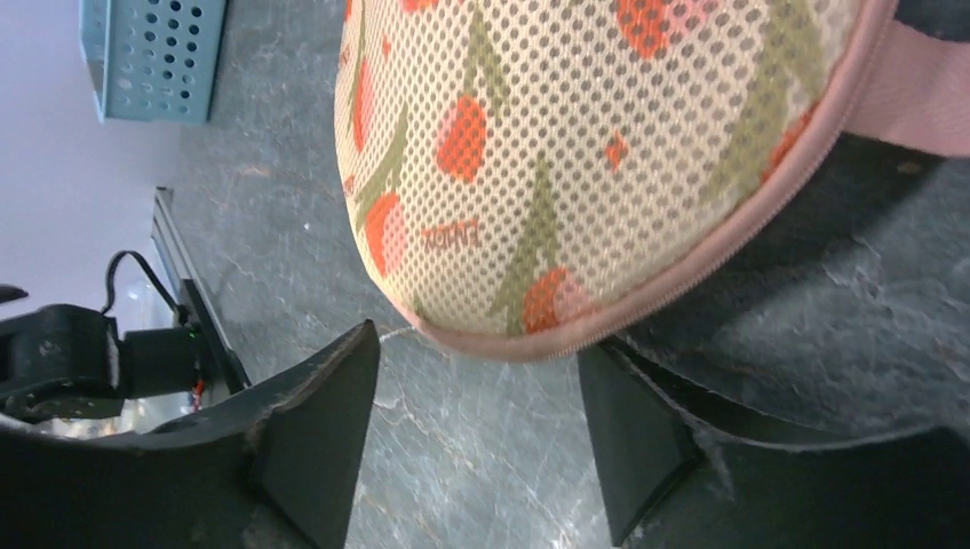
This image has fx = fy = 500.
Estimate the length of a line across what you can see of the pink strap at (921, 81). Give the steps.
Real size ~ 2.2 cm
Endpoints: (906, 145), (933, 38)
Apparent size = sqrt((933 - 906)**2 + (145 - 38)**2) = 110 px
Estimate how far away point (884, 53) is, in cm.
9.0
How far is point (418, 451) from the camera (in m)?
0.232
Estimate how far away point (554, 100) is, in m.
0.110
